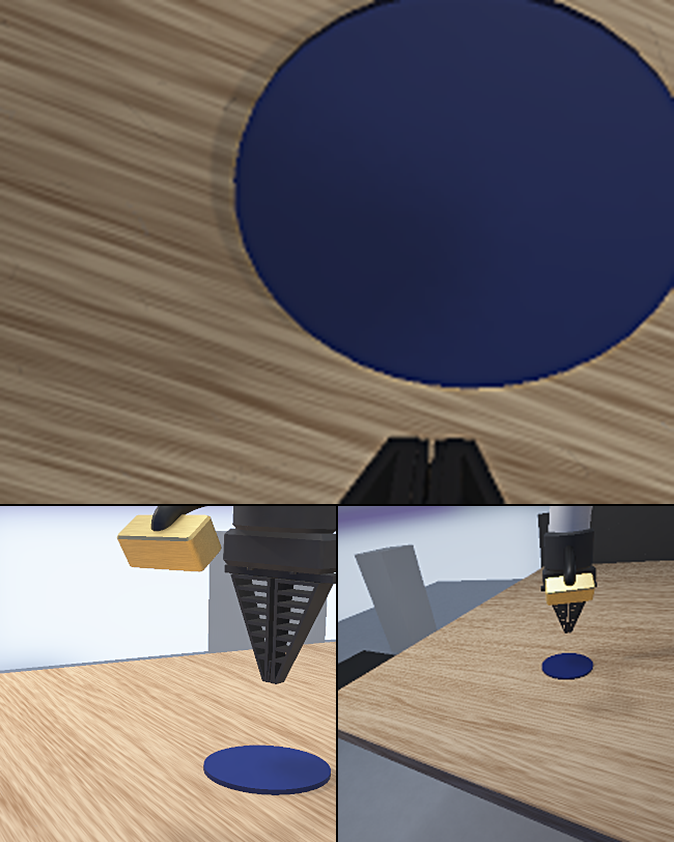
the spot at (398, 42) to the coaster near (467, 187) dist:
3.2 centimeters.
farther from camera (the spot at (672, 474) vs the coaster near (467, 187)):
The spot at (672, 474).
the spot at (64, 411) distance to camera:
23.4 centimeters.
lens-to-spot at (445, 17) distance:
15.7 centimeters.
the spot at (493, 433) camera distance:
22.0 centimeters.
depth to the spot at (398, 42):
16.1 centimeters.
